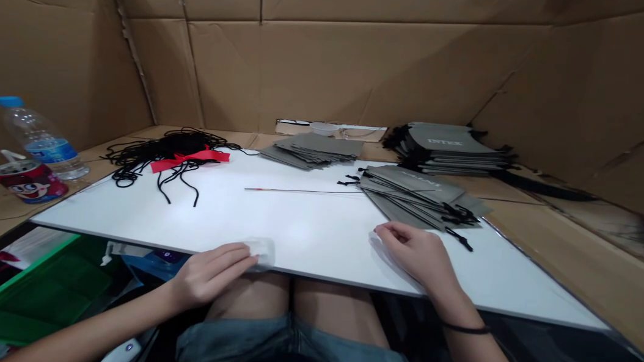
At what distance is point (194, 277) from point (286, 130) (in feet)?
2.205

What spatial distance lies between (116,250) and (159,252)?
4.39 inches

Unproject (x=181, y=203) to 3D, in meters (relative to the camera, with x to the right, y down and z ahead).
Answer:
(-0.275, 0.064, 0.333)

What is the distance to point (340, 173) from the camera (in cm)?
55.2

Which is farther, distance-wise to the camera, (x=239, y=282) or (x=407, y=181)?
(x=407, y=181)

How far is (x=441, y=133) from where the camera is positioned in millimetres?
715

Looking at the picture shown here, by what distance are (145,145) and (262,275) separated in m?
0.577

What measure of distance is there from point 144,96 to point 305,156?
0.660 meters

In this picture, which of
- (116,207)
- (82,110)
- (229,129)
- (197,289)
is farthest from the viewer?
(229,129)

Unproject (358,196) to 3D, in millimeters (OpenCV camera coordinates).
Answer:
(74, 43, 473)

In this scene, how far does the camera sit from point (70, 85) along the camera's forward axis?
0.301 metres

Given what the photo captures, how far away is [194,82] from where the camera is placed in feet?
1.726

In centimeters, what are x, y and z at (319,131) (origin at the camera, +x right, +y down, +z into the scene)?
(-1.2, -25.6, 75.0)

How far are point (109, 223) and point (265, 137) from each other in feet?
1.815

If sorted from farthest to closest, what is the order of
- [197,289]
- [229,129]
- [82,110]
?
1. [229,129]
2. [82,110]
3. [197,289]

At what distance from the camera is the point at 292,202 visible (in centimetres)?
41.1

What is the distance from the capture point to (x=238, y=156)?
1.750 ft

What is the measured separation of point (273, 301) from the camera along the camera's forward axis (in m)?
0.377

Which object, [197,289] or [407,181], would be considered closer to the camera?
[197,289]

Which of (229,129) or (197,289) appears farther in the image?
(229,129)

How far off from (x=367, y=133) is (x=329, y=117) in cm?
26.7

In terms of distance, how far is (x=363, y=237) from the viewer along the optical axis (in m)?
0.379

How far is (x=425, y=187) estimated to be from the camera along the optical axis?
510mm
